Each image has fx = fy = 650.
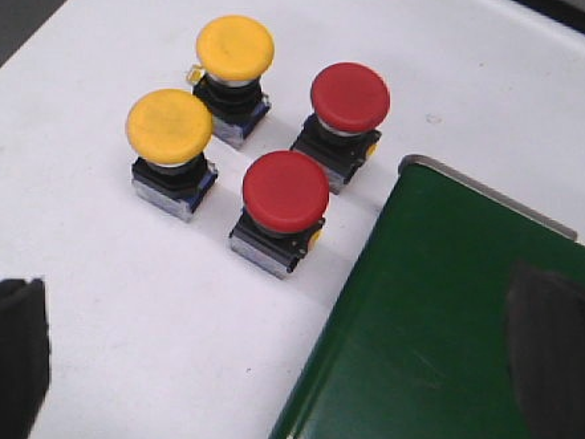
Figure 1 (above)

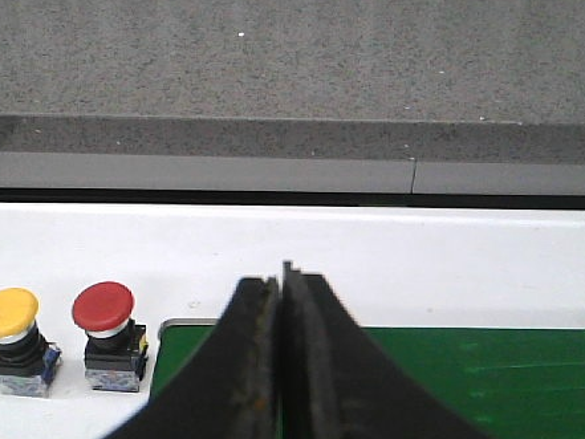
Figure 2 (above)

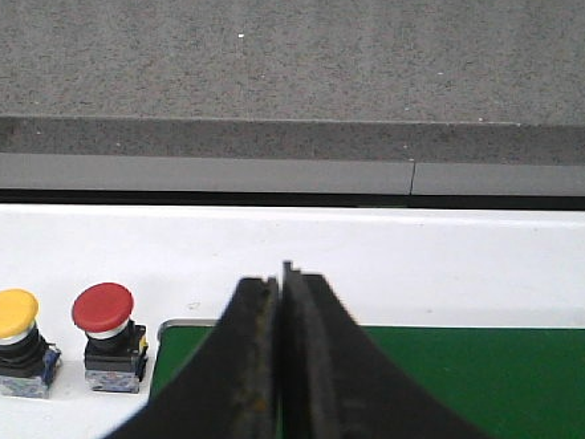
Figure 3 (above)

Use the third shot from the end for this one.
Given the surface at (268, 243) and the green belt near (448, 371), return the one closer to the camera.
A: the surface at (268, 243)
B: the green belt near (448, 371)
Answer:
B
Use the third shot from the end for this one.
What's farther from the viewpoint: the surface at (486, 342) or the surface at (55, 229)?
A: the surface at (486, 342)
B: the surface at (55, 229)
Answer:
B
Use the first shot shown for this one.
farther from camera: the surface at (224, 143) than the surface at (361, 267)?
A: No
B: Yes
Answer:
B
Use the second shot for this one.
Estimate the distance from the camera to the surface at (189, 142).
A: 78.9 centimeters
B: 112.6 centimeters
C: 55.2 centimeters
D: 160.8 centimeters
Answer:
C
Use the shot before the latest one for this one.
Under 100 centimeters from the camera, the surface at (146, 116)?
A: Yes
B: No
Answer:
A
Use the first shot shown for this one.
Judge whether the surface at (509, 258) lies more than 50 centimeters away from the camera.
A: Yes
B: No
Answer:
B
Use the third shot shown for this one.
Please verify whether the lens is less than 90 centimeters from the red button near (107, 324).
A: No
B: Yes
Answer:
B
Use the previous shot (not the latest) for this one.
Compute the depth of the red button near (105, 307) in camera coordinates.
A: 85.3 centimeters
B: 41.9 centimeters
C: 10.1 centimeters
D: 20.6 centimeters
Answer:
B
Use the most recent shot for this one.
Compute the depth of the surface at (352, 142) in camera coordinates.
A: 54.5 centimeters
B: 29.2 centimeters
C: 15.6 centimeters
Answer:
A
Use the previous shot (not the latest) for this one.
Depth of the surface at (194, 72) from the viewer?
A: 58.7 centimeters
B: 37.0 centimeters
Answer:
A
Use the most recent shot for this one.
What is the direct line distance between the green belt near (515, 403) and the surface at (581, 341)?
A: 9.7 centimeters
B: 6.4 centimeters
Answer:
B
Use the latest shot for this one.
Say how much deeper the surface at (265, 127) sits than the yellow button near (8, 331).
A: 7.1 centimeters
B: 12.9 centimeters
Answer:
B
